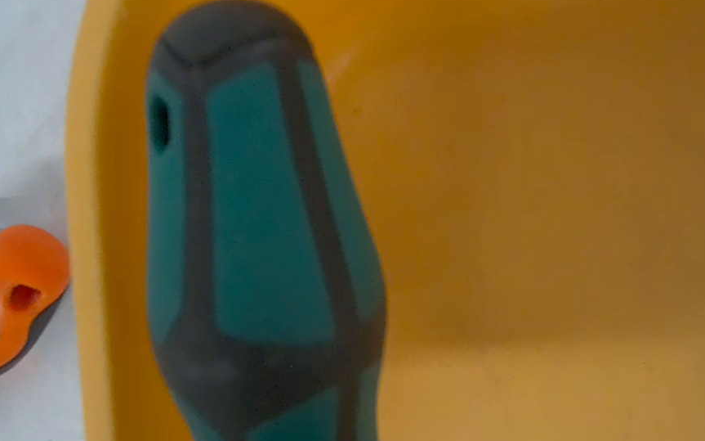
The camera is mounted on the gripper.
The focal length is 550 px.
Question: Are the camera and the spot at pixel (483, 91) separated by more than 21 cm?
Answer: nope

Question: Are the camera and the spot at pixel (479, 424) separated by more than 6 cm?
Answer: yep

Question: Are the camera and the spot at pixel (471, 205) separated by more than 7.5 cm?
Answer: yep

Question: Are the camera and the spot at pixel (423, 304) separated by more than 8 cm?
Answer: yep

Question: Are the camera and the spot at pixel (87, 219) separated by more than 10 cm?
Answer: nope

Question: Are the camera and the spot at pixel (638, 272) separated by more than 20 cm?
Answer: nope

